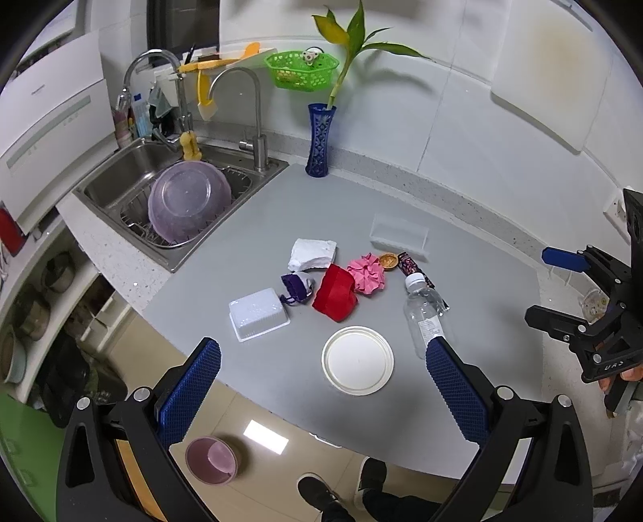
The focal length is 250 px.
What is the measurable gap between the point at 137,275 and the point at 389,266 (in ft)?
1.496

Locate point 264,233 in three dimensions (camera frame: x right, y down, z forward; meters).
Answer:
(-0.110, -0.072, 0.443)

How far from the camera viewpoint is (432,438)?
25.6 centimetres

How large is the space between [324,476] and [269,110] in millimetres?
1348

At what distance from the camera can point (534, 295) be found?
0.416m

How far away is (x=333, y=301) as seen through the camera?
1.066ft

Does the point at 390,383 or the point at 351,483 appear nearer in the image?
the point at 390,383

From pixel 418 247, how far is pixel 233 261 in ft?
1.131

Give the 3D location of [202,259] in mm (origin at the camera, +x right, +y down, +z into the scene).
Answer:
(-212, -22, 394)

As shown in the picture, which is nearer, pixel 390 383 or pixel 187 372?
pixel 187 372

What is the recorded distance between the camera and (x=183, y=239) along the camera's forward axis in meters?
0.454

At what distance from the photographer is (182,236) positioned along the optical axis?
1.487 feet

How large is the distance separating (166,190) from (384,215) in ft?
1.520

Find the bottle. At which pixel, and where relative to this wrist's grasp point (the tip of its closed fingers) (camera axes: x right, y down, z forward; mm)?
[426, 317], offset (165, 39, 238)

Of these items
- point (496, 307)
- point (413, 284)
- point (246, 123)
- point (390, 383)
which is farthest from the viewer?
point (246, 123)

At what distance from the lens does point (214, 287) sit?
0.365m

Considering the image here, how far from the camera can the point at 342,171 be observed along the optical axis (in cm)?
59.1

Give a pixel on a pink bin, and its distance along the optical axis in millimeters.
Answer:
[211, 460], 745 millimeters

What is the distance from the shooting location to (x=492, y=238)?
0.507m
